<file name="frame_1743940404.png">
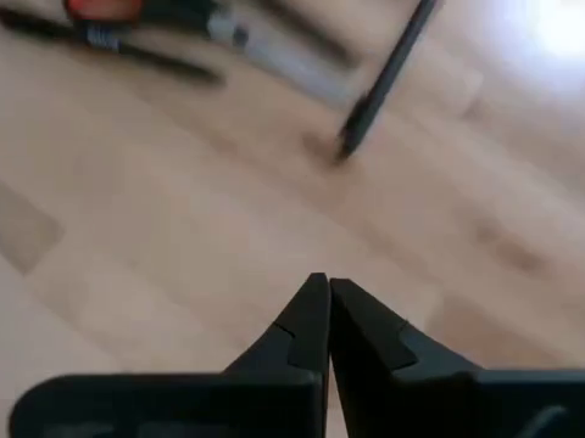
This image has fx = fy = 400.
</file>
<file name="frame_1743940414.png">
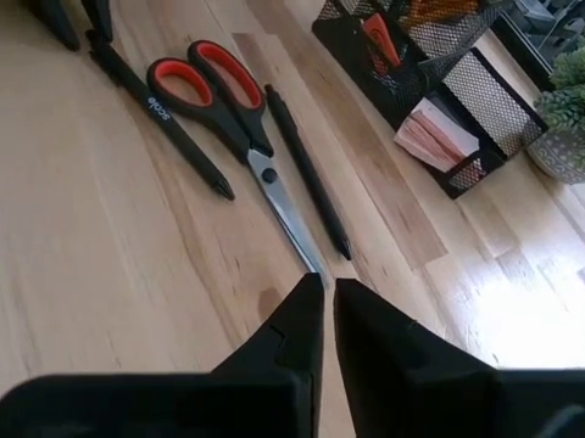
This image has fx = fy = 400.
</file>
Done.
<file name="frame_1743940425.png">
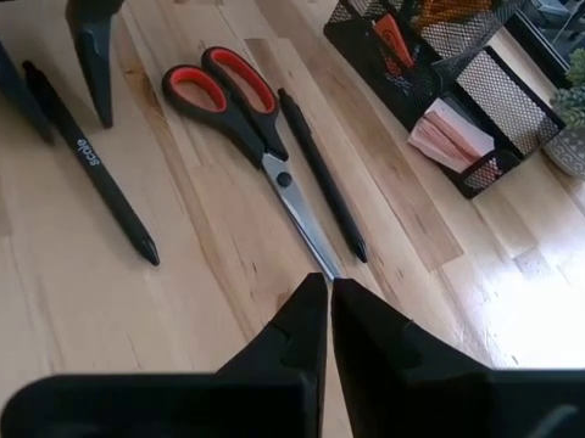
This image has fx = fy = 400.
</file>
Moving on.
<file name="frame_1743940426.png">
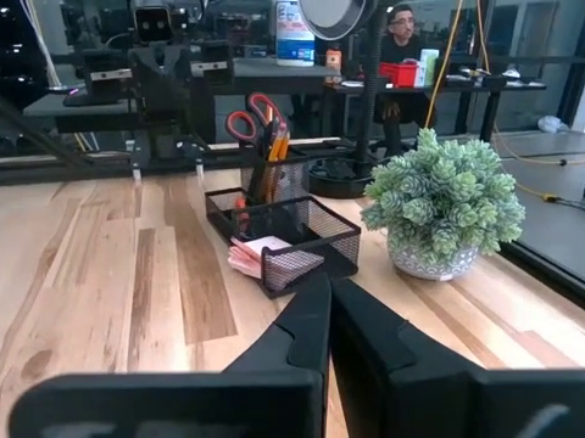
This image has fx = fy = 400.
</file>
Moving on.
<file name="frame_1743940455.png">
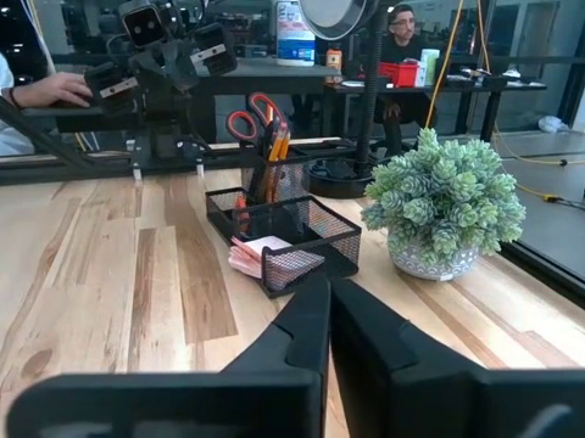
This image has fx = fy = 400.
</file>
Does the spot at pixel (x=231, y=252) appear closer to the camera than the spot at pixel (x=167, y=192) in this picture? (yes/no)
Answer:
Yes
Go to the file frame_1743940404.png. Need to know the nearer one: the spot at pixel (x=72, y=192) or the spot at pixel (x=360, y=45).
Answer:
The spot at pixel (x=72, y=192)
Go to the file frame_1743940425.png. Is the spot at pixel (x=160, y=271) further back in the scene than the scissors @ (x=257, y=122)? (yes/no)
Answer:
No
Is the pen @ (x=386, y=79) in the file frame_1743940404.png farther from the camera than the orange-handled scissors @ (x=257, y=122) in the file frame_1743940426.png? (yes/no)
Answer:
No
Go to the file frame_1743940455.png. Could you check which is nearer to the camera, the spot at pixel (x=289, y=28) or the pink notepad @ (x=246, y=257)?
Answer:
The pink notepad @ (x=246, y=257)
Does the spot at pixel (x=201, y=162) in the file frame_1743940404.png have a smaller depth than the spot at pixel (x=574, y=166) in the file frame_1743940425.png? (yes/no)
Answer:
Yes
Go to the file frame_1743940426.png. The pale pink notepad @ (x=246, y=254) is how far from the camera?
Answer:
Around 15.8 inches
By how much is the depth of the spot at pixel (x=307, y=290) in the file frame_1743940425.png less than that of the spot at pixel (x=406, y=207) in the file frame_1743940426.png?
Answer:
9.7 inches
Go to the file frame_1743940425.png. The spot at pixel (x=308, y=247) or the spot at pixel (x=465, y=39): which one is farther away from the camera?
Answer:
The spot at pixel (x=465, y=39)
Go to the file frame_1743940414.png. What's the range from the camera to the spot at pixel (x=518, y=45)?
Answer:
Around 20.1 inches
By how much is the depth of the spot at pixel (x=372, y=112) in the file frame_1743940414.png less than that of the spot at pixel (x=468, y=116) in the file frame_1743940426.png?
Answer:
128.4 inches
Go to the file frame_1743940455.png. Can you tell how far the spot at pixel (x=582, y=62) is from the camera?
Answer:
Around 169.4 inches
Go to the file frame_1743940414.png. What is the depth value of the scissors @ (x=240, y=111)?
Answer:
Around 10.6 inches
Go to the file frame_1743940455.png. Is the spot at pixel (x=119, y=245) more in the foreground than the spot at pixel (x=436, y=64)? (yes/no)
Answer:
Yes
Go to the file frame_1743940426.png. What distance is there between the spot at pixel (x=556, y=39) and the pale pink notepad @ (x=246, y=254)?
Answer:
Around 200.1 inches
